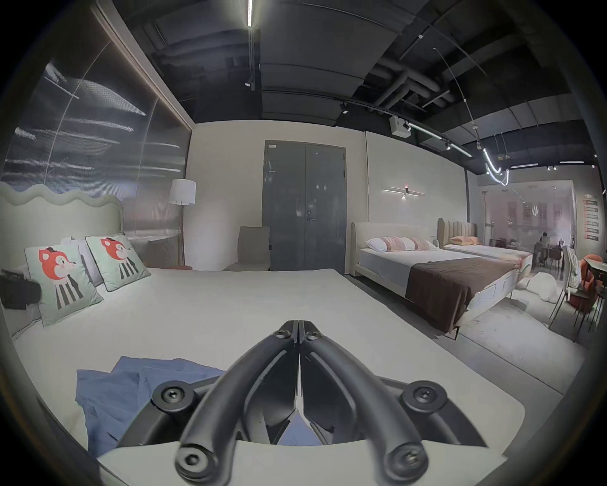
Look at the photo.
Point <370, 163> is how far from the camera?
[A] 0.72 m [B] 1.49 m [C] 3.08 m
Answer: C
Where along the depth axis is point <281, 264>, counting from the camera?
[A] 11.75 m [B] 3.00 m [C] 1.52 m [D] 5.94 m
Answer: B
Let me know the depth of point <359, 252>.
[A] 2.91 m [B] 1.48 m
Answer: A
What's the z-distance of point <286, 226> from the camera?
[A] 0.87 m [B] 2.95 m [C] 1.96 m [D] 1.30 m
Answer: B
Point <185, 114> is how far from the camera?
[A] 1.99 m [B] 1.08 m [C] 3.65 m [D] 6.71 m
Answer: A
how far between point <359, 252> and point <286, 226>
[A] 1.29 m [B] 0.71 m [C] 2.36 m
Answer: A
